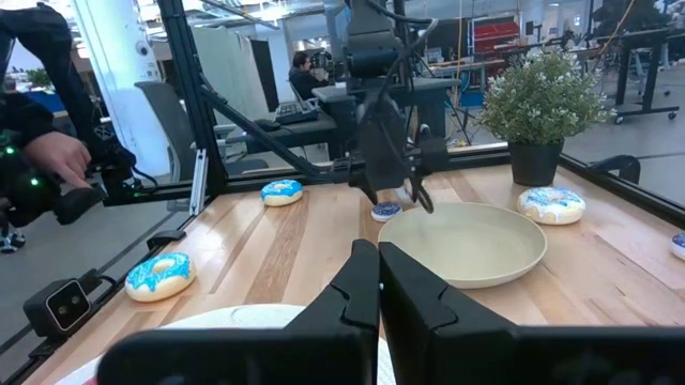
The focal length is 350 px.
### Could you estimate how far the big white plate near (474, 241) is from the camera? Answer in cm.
45.3 centimetres

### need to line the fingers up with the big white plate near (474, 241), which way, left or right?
Right

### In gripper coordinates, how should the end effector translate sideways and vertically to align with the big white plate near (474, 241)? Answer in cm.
Right by 16.1 centimetres, down by 15.9 centimetres

